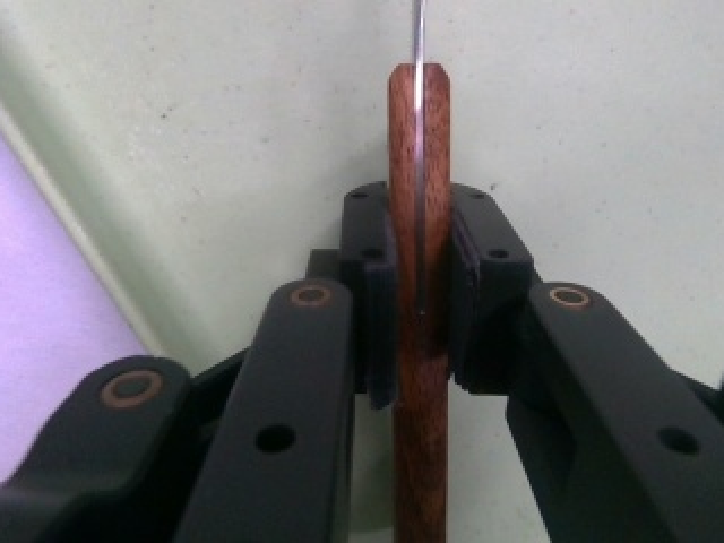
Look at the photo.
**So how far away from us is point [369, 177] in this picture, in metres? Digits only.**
0.106

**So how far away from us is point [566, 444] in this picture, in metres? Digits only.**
0.065

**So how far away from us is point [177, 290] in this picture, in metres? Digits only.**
0.100

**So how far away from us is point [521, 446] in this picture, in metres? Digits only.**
0.078

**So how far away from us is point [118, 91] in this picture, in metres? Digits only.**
0.096

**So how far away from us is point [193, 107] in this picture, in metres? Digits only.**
0.099

